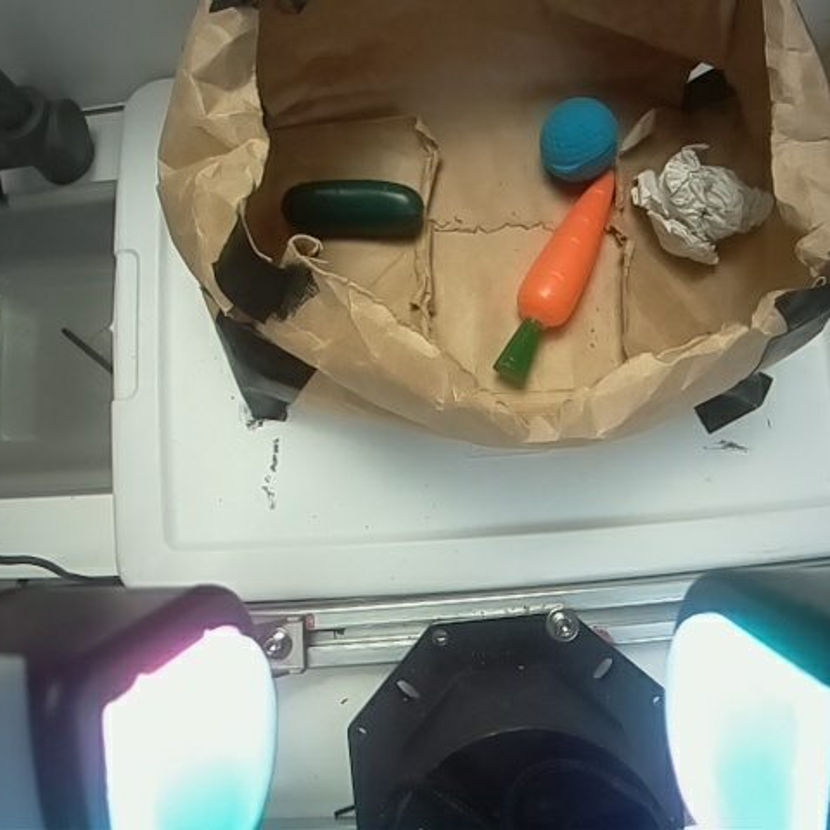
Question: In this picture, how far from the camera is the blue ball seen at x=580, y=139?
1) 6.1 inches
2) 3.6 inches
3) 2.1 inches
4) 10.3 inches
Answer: 4

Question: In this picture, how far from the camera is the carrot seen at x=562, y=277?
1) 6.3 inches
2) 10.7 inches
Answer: 2

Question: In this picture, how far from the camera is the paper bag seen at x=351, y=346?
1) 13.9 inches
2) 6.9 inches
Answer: 2

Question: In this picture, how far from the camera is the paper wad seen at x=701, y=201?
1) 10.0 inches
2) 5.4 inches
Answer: 1

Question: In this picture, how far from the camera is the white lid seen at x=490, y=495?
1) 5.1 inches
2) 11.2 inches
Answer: 2

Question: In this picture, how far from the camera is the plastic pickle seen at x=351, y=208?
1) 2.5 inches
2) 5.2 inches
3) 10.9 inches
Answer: 3

